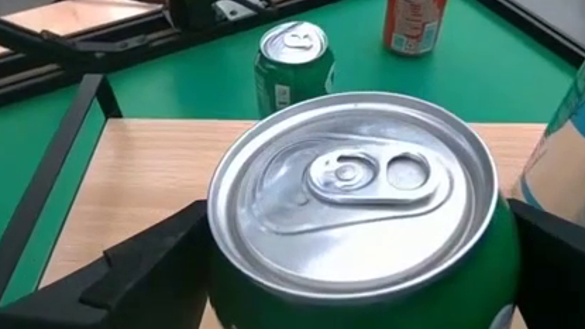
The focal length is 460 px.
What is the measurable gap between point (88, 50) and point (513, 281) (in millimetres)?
514

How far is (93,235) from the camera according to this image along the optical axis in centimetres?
22.5

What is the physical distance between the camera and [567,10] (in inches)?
80.80

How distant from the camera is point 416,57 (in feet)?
1.737

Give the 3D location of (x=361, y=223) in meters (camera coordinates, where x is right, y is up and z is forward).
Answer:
(0.013, -0.011, 0.083)

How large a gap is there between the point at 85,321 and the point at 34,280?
181 mm

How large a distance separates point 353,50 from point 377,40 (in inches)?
1.45

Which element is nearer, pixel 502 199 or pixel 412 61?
pixel 502 199

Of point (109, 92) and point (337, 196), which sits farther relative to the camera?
point (109, 92)

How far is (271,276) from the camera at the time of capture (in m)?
0.080

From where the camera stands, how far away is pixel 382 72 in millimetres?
515

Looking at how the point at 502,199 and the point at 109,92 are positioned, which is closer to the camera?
the point at 502,199

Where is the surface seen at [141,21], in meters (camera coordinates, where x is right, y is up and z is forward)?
(-0.184, 0.175, 0.554)

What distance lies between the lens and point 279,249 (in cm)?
8.3

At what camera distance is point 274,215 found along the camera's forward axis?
88 mm

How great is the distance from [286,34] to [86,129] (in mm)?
172

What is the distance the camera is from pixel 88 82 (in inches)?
9.63

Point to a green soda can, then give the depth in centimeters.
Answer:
(360,236), 8.1 centimeters
